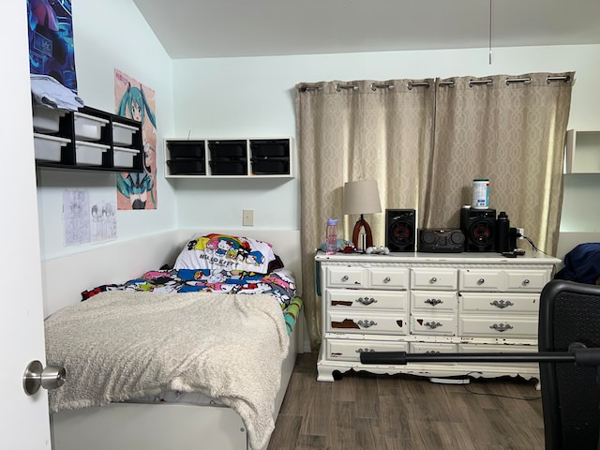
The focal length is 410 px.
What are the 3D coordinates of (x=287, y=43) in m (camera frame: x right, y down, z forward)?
(-0.09, -1.30, 2.95)

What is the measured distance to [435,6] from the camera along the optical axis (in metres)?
2.54

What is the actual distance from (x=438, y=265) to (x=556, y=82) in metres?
1.55

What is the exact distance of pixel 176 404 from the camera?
1.54m

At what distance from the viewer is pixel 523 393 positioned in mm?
2486

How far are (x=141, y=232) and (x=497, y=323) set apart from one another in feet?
7.71

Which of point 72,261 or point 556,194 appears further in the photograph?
point 556,194

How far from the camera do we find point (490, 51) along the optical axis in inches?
113

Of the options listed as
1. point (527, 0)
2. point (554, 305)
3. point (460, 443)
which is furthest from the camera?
point (527, 0)

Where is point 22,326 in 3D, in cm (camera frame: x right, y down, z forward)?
(-47, 17, 70)

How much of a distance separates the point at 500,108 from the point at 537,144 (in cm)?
36

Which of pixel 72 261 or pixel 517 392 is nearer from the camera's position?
pixel 72 261

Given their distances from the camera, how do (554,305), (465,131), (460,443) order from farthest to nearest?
1. (465,131)
2. (460,443)
3. (554,305)

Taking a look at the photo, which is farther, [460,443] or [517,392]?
[517,392]

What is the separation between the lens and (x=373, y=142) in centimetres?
303

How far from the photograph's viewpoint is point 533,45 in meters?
2.89

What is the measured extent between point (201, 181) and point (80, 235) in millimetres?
1255

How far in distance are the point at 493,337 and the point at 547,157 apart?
1317 mm

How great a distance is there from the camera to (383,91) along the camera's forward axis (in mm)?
2992

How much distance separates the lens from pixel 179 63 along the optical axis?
3205mm

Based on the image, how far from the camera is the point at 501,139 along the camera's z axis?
290 centimetres

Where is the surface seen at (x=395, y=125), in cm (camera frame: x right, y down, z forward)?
(69, -72, 298)

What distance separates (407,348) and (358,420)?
597mm
